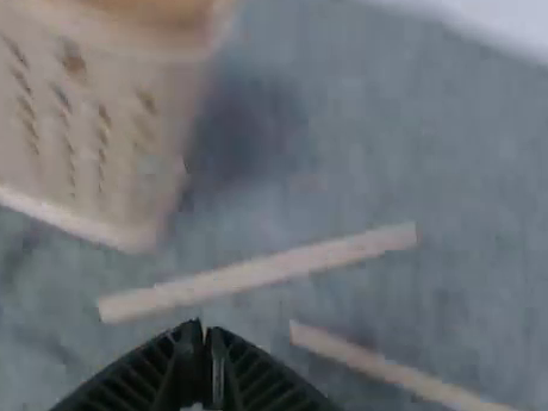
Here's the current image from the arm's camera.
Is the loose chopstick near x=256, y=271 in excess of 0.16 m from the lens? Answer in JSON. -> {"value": true}
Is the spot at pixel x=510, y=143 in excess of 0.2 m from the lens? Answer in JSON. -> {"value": true}
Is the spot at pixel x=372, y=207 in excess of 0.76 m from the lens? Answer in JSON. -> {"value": false}
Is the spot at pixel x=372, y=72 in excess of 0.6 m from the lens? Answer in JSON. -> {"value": false}
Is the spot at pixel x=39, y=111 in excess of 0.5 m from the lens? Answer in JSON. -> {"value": false}
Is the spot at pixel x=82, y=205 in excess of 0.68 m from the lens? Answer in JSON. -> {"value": false}
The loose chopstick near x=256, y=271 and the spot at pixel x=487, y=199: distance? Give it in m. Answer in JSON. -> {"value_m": 0.165}
